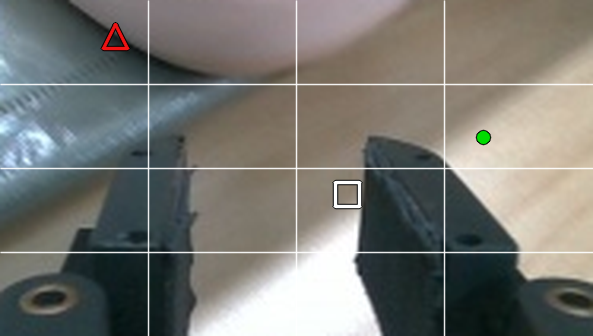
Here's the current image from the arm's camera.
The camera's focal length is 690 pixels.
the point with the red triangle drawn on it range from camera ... 7 inches
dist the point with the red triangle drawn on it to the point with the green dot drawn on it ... 4 inches
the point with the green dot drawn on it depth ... 7 inches
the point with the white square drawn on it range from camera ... 7 inches
